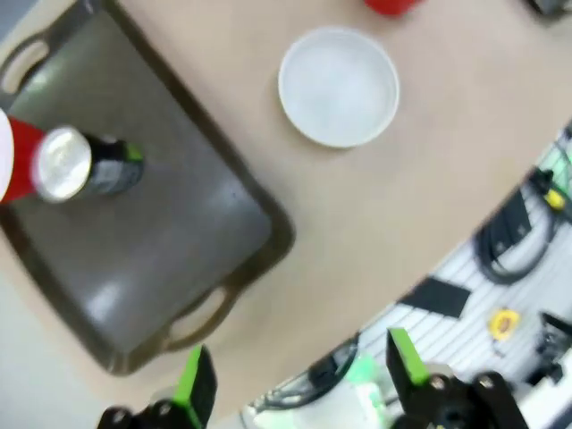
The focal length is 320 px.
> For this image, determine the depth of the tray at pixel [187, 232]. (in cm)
approx. 31.8 centimeters
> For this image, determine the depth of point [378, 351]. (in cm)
approx. 53.3 centimeters
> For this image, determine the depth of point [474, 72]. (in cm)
approx. 30.2 centimeters
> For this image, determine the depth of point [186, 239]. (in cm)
approx. 31.9 centimeters
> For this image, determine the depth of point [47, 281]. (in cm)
approx. 30.4 centimeters
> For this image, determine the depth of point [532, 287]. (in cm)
approx. 53.5 centimeters
